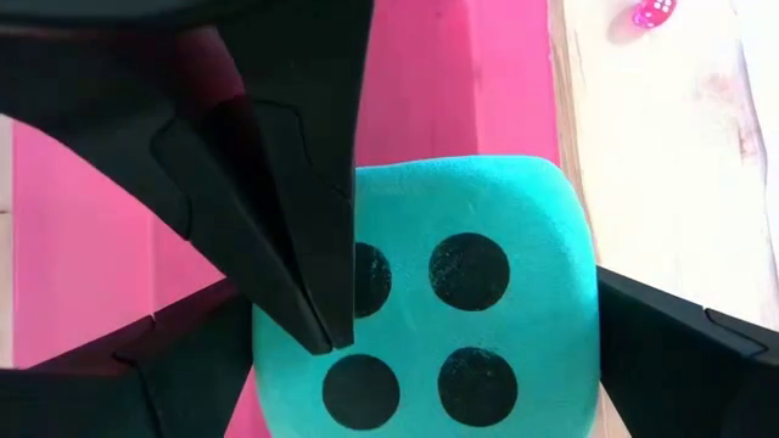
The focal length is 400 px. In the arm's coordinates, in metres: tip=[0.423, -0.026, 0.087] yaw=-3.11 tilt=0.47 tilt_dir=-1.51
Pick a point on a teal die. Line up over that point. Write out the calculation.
Teal die: at (469, 305)
Where the gripper would land: (425, 284)
Gap right in the picture ≈ 0.007 m
Gap up in the picture ≈ -0.003 m
Picture right, in the arm's axes = (cos(yaw), sin(yaw)) = (cos(-3.11), sin(-3.11)) = (-1.000, -0.032)
Picture up, in the arm's axes = (-sin(yaw), cos(yaw)) = (0.032, -1.000)
Move = gap right · picture right + gap up · picture up = 0.007 · (-1.000, -0.032) + (-0.003) · (0.032, -1.000) = (-0.007, 0.003) m
Target = tip + move = (0.423, -0.026) + (-0.007, 0.003) = (0.416, -0.023) m
Length of the move = √((-0.007)² + 0.003²) = 0.008 m
Lined up before the move (within 0.02 m)? 0.008 < 0.02, so yes
